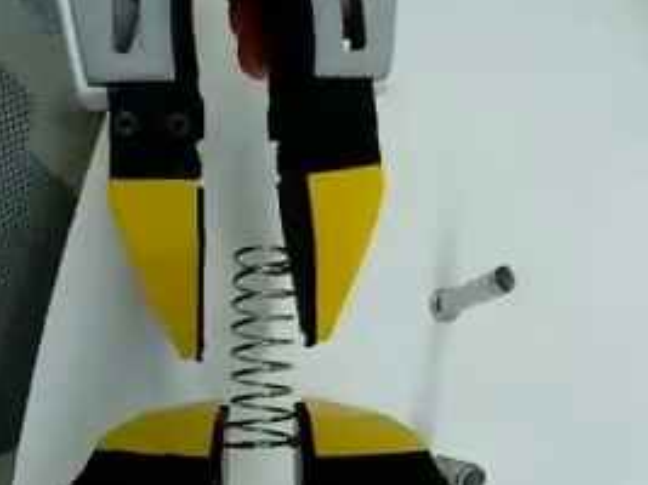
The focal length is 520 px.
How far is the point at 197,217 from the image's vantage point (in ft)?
0.39

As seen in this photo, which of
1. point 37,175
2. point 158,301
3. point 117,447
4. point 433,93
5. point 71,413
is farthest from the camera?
point 433,93

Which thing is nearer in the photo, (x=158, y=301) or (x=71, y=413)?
(x=158, y=301)

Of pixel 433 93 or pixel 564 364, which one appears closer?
pixel 564 364

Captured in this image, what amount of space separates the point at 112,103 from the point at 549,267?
24.5 cm

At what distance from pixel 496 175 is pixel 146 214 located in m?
0.22

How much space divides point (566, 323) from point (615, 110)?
0.17 m

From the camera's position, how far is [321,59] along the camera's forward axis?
0.12 m

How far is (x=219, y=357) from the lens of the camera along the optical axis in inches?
8.74

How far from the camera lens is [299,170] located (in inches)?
4.93

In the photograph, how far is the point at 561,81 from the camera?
0.32 metres

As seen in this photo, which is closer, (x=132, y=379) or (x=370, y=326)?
(x=132, y=379)

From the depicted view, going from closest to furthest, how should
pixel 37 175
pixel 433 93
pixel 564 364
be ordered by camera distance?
1. pixel 37 175
2. pixel 564 364
3. pixel 433 93

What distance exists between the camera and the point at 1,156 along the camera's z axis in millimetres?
200

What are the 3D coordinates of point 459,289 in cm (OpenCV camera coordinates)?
(6.2, 2.2, 22.6)

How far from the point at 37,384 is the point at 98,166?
11.2 cm

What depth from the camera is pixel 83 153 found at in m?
0.26

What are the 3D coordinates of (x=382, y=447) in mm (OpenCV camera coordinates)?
(12, 39, 91)

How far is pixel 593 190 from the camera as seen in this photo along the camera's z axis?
295mm

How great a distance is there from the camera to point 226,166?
0.25m

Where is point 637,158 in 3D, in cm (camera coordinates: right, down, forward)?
(22.5, -5.1, 31.4)

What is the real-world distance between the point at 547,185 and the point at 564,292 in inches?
2.52
